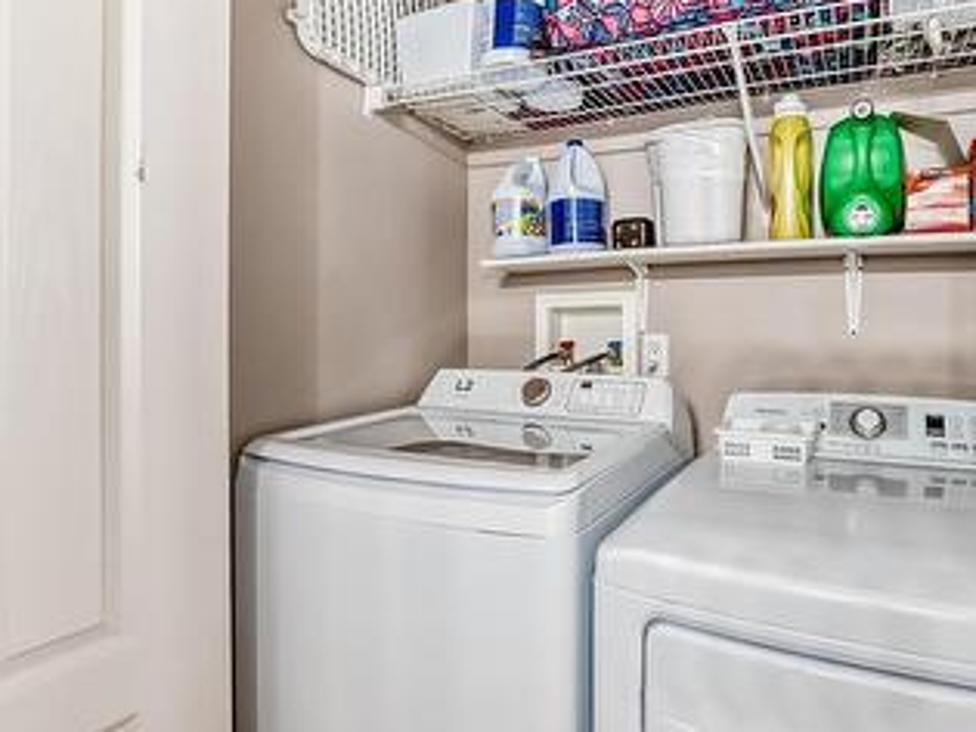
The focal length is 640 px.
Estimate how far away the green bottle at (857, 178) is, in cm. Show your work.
Endpoints: (862, 103), (862, 237)
True size: about 32.3 cm
Size in the image = 237 - 103 = 134 px
Depth = focal length * true size / size in the image = 640 * 32.3 / 134 = 154.3 cm
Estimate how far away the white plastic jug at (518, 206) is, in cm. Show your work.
Endpoints: (520, 158), (523, 255)
True size: about 29.0 cm
Size in the image = sqrt((523 - 520)^2 + (255 - 158)^2) = 97 px
Depth = focal length * true size / size in the image = 640 * 29.0 / 97 = 191.3 cm
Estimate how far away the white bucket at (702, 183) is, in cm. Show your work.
Endpoints: (697, 121), (696, 244)
True size: about 32.3 cm
Size in the image = sqrt((697 - 696)^2 + (244 - 121)^2) = 123 px
Depth = focal length * true size / size in the image = 640 * 32.3 / 123 = 168.1 cm
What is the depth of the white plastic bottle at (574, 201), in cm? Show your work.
Endpoints: (578, 140), (578, 250)
True size: about 32.4 cm
Size in the image = 250 - 140 = 110 px
Depth = focal length * true size / size in the image = 640 * 32.4 / 110 = 188.5 cm
